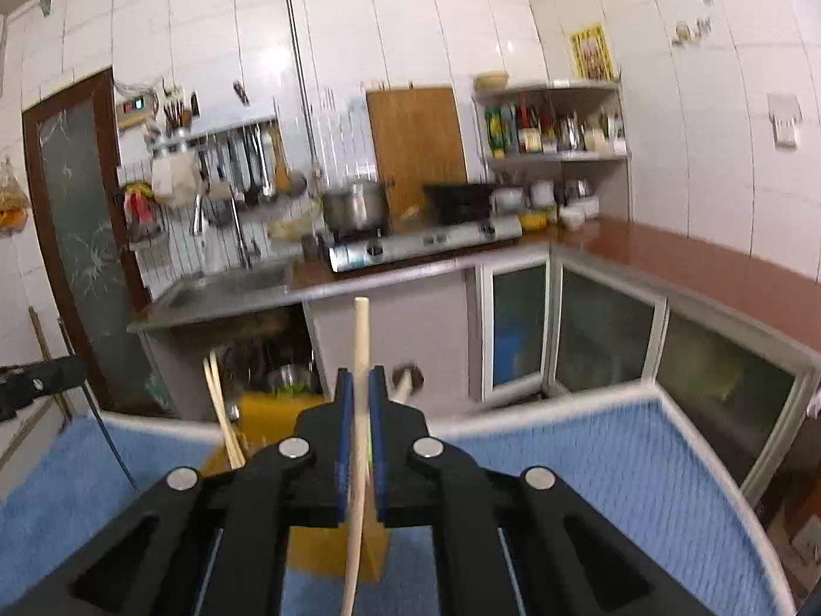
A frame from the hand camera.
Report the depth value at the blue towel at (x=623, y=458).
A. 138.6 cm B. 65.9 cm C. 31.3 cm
C
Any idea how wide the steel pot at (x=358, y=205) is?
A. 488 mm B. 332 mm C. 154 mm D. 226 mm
D
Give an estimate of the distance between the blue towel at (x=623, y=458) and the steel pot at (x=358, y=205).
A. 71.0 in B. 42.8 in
B
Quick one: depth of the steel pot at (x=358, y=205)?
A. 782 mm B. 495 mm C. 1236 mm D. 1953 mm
C
